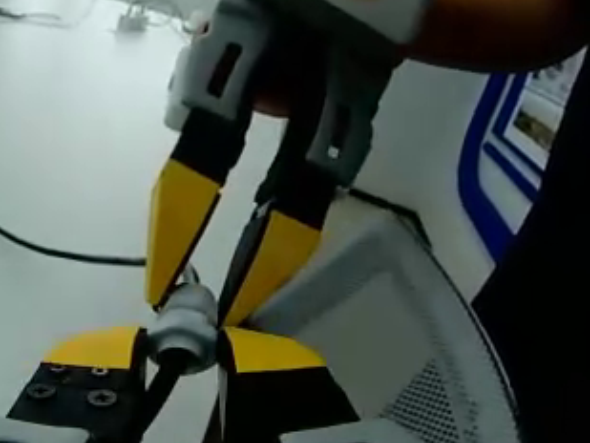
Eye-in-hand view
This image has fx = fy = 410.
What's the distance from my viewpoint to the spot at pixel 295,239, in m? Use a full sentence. In camera coordinates, the spot at pixel 295,239 has a depth of 0.150 meters.
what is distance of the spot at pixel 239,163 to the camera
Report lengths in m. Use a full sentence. The spot at pixel 239,163 lies at roughly 0.659 meters from the camera.
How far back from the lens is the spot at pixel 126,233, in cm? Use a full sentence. The camera sees the spot at pixel 126,233 at a depth of 40.5 centimeters.
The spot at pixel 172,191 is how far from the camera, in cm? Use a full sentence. The spot at pixel 172,191 has a depth from the camera of 13.4 centimeters.
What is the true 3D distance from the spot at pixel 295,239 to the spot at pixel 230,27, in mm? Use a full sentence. The distance of the spot at pixel 295,239 from the spot at pixel 230,27 is about 90 millimeters.
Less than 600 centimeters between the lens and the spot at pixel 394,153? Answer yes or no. yes
